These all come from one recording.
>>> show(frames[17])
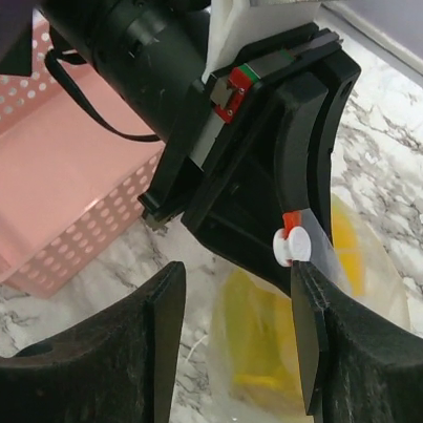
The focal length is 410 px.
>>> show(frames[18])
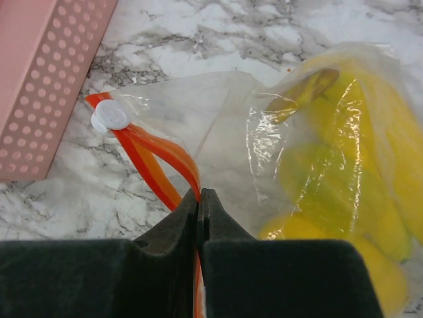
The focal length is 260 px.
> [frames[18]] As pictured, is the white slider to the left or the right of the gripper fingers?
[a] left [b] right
[a]
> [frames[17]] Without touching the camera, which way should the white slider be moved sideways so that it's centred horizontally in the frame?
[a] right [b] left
[b]
